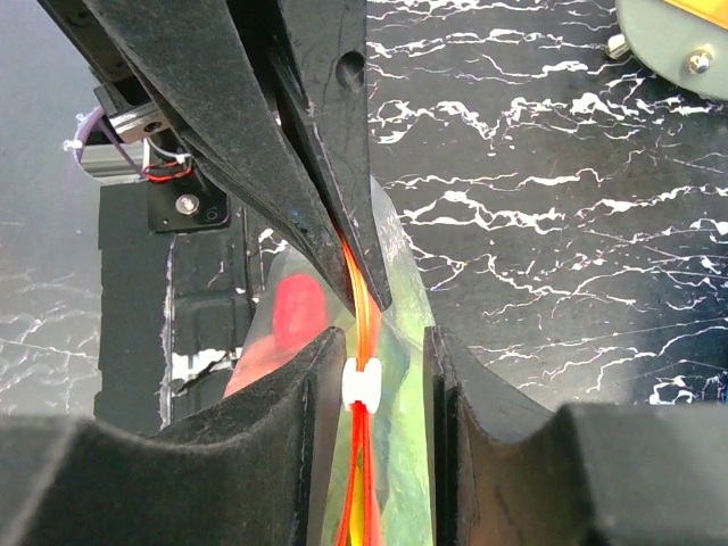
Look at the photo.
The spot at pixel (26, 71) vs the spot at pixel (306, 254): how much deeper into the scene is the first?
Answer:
366 millimeters.
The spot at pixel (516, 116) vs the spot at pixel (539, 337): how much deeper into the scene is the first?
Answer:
88 millimeters.
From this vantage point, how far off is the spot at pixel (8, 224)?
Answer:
456 millimeters.
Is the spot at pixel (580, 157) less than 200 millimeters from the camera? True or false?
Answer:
False.
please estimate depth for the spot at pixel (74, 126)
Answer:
495 millimeters.
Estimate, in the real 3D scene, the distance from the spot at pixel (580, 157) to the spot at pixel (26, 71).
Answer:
561 millimeters.
